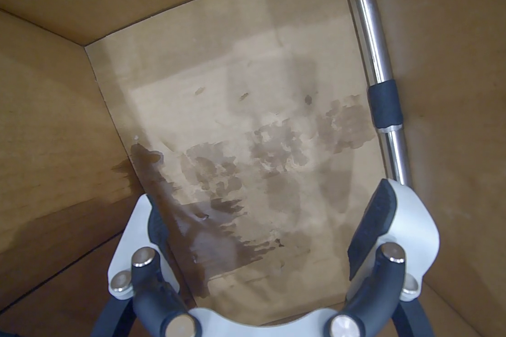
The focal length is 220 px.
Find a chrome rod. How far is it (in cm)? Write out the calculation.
Location: (369, 37)
Opposite edges: (363, 63), (389, 57)
Size in the image = √((389 − 363)² + (63 − 57)²) = 27 px
True size ≈ 1.8 cm
Depth = focal length × true size ÷ size in the image = 220 × 1.8 ÷ 27 = 14.7 cm
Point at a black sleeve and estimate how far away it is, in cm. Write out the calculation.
Location: (387, 105)
Opposite edges: (380, 83), (389, 127)
Size in the image = √((389 − 380)² + (127 − 83)²) = 45 px
True size ≈ 3.4 cm
Depth = focal length × true size ÷ size in the image = 220 × 3.4 ÷ 45 = 16.6 cm
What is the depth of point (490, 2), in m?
0.079
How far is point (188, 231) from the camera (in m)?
0.196
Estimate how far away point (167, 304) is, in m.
0.064
